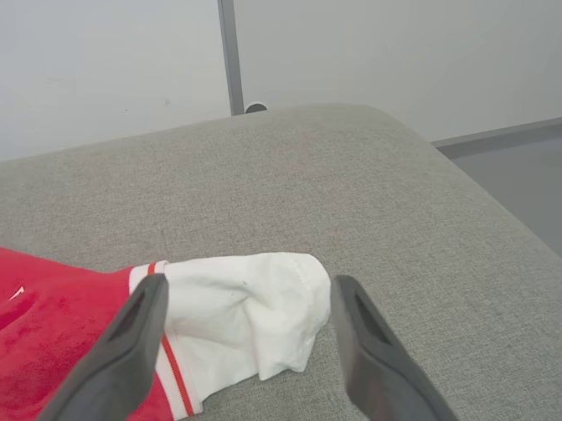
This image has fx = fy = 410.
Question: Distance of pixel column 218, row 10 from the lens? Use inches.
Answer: The depth is 23.5in.

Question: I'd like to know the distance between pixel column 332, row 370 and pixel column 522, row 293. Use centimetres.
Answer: My estimate is 14.4cm.

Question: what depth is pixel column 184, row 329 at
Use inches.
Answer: 8.3in, roughly.

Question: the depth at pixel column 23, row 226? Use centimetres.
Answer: It's about 31.8cm away.

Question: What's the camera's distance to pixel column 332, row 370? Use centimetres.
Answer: 22.9cm, roughly.

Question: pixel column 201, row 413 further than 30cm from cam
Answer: No

